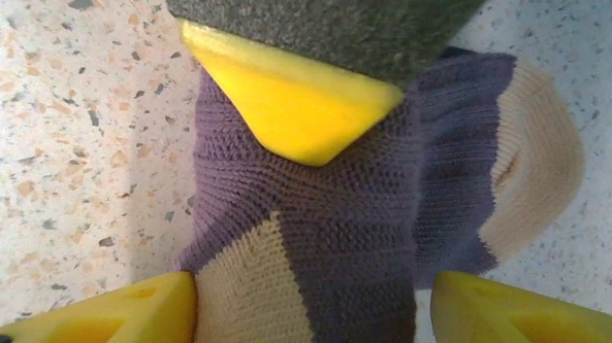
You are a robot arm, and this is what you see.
The TCP, moving up or down in the tool frame to center on the sock located at [368, 200], needs to go 1.0 inches up.
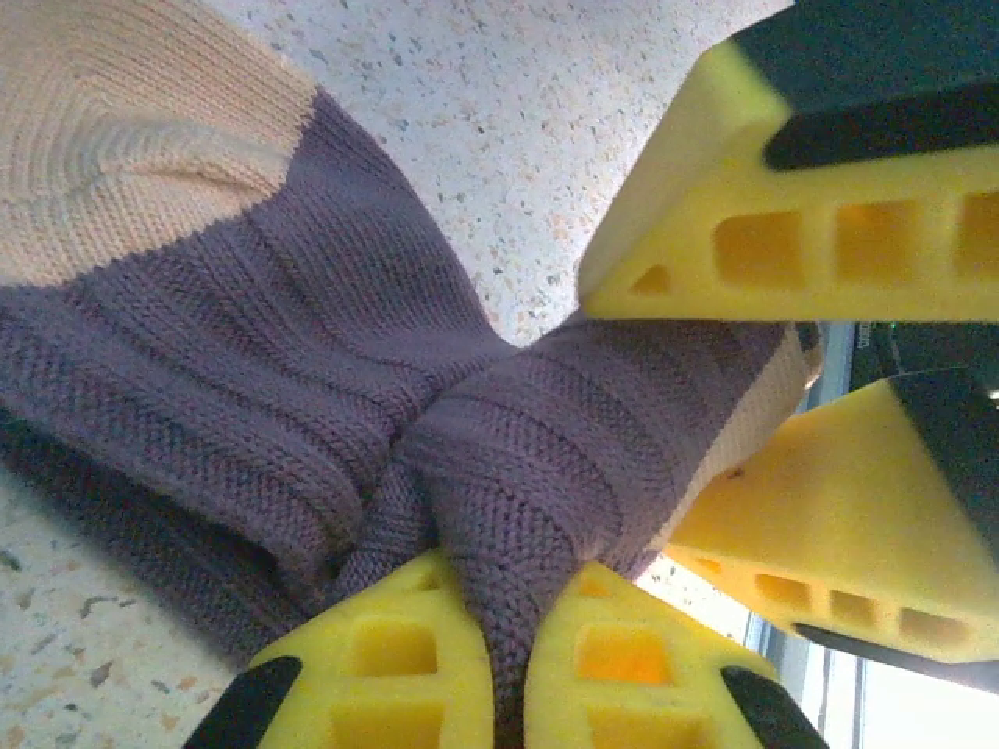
The TCP, moving up or down in the tool frame to center on the purple knit sock located at [281, 359], needs to go 1.3 inches up.
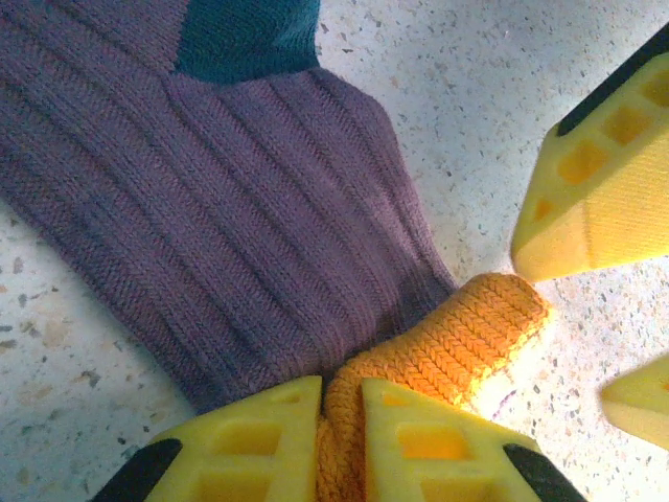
The TCP, moving up or down in the tool frame to center on the navy-toed sock located at [231, 209], needs to go 1.5 inches up.
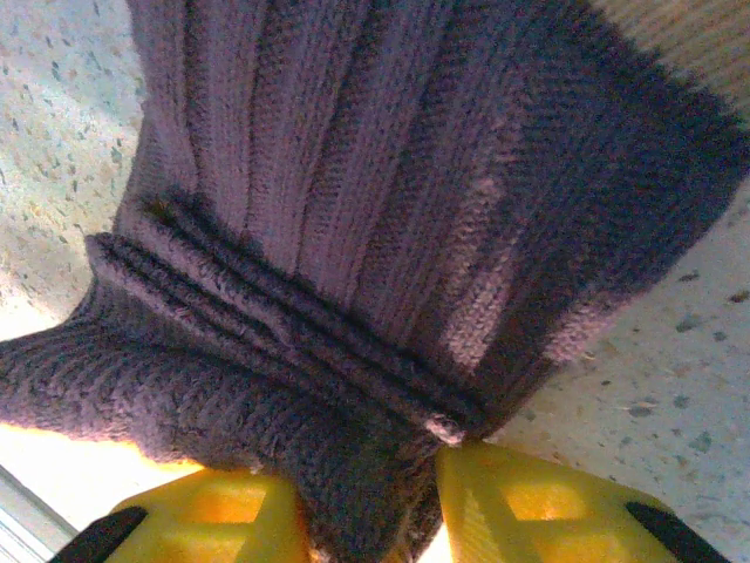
The TCP, moving up or down in the tool frame to center on the ribbed purple knit located at [387, 235], needs to go 1.9 inches up.
